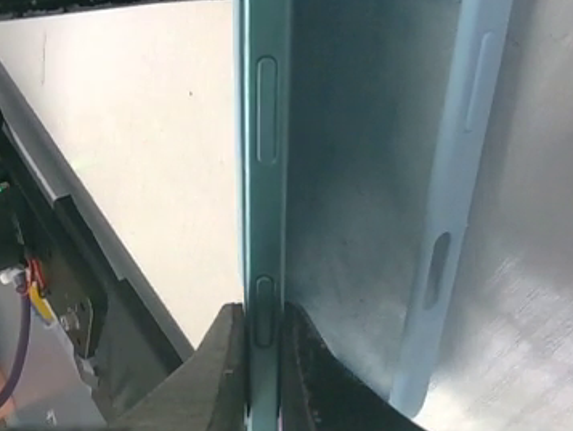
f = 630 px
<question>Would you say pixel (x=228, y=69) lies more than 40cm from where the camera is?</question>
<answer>no</answer>
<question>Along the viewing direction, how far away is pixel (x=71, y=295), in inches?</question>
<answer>around 13.7in</answer>
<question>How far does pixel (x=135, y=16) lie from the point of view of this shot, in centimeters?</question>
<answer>around 22.2cm</answer>
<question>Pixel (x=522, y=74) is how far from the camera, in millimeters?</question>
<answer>around 120mm</answer>
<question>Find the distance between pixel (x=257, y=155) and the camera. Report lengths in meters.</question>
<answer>around 0.106m</answer>
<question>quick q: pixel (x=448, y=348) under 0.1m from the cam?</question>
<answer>no</answer>
